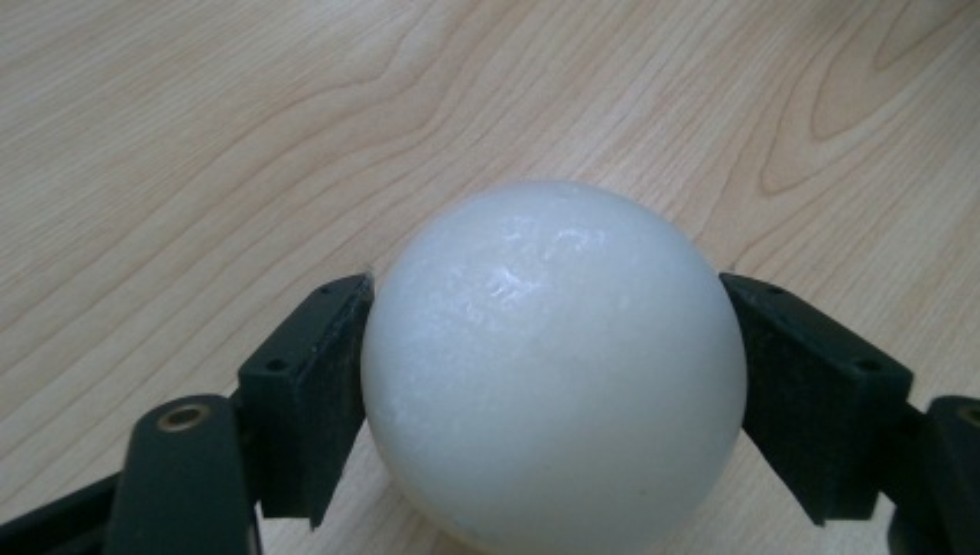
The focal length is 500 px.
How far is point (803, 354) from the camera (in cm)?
7.4
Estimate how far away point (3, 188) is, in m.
0.15
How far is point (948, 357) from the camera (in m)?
0.13
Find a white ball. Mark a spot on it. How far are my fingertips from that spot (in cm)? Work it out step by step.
Where the fingertips would meet: at (533, 311), depth ≈ 11.4 cm
White ball: at (553, 371), depth ≈ 7.2 cm
Ahead = object depth - fingertip depth = 7.2 - 11.4 = -4.2 cm
Right of the fingertips ≈ -0.1 cm
Down from the fingertips ≈ 0.6 cm
Total distance = sqrt(ahead^2 + right^2 + down^2) = sqrt((-4.2)^2 + (-0.1)^2 + 0.6^2) = 4.2 cm
